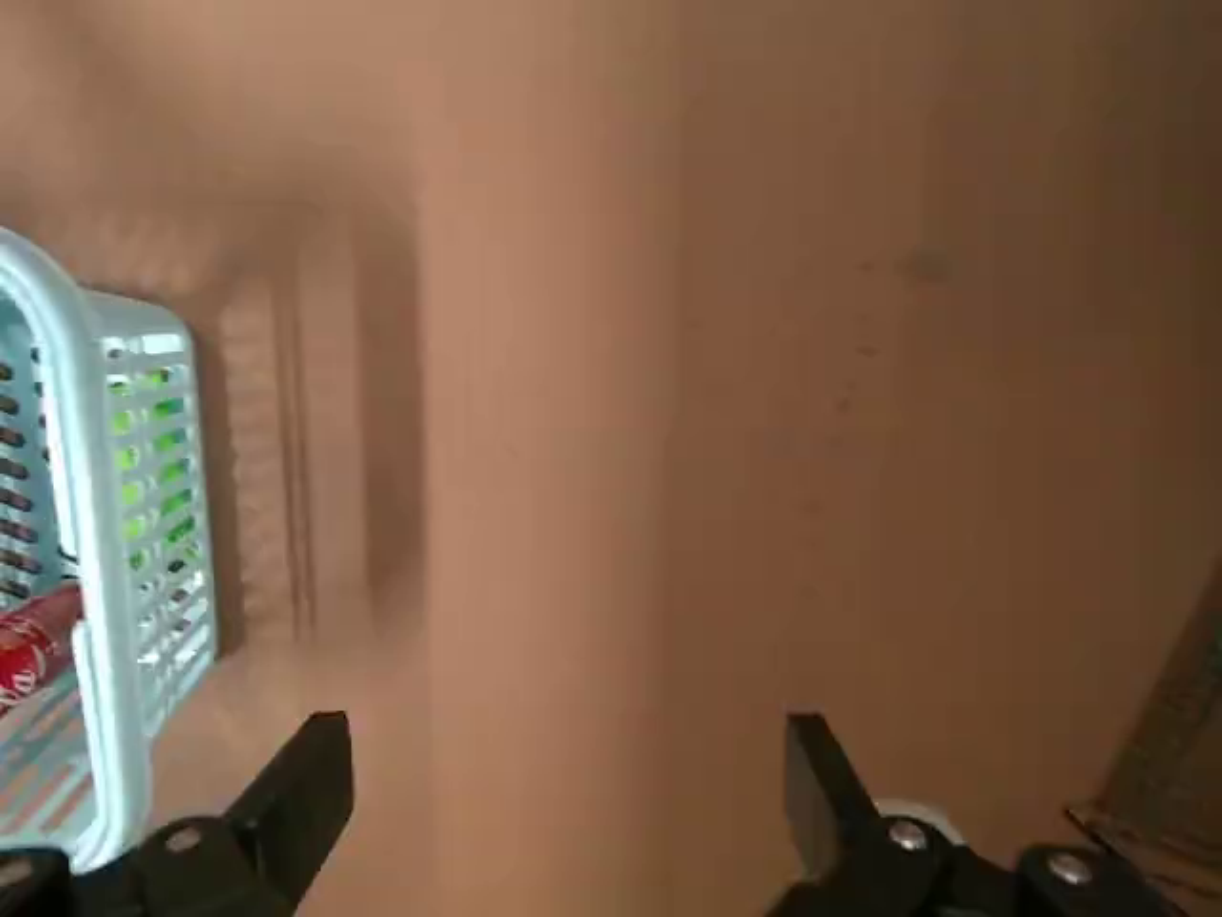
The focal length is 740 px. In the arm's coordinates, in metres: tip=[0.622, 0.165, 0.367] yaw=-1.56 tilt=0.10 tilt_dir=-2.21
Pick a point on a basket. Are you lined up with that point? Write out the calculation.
Basket: pixel (104, 501)
Spot straight below the gripper: (562, 450)
Error right in the picture ≈ -0.203 m
Error up in the picture ≈ 0.009 m (measured parallel to the ground, though from here the point appears below the landing spot)
Picture right, in the arm's axes = (cos(yaw), sin(yaw)) = (cos(-1.56), sin(-1.56)) = (0.011, -1.000)
Picture up, in the arm's axes = (-sin(yaw), cos(yaw)) = (1.000, 0.011)
Move = error right × picture right + error up × picture up = -0.203 × (0.011, -1.000) + 0.009 × (1.000, 0.011) = (0.007, 0.203) m
Target = tip + move = (0.622, 0.165) + (0.007, 0.203) = (0.629, 0.368) m
Length of the move = √(0.007² + 0.203²) = 0.203 m
Lined up (within 0.02 m)? 0.203 ≥ 0.02, so no
